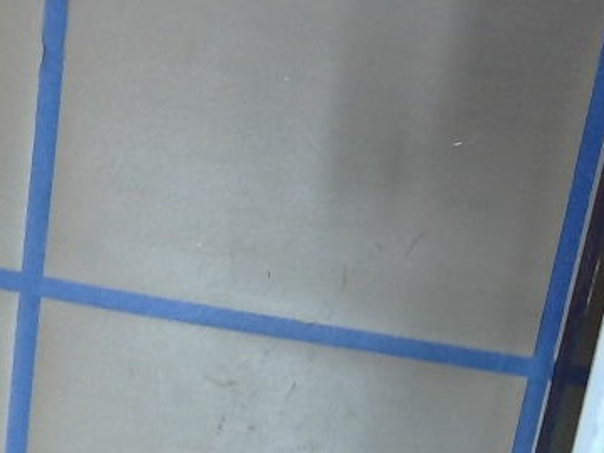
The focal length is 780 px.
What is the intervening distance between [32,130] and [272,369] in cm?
14.9

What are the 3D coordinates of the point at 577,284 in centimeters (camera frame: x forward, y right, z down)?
(33.7, 12.3, 2.6)

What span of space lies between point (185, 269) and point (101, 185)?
0.169 ft

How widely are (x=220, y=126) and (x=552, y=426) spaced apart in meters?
0.20

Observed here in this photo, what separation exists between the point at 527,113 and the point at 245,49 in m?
0.12

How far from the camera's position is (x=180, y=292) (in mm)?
362

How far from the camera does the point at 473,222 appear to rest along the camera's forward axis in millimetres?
343

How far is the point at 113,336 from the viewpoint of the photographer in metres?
0.37

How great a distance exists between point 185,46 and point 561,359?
217mm

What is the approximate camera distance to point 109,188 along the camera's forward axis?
0.36m

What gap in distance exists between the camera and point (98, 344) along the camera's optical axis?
370 mm

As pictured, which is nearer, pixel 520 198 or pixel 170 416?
pixel 520 198

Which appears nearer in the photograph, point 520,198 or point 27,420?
point 520,198

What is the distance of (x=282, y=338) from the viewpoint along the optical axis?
360mm

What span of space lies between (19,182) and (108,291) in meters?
0.06

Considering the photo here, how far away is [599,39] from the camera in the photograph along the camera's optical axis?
1.064 feet

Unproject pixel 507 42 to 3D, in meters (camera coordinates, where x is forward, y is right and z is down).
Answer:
(0.329, 0.088, -0.079)

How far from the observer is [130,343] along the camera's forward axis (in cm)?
36.8

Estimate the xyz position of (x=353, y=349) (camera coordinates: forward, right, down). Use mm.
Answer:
(357, 24, 57)

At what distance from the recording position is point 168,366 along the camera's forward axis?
36.8 cm
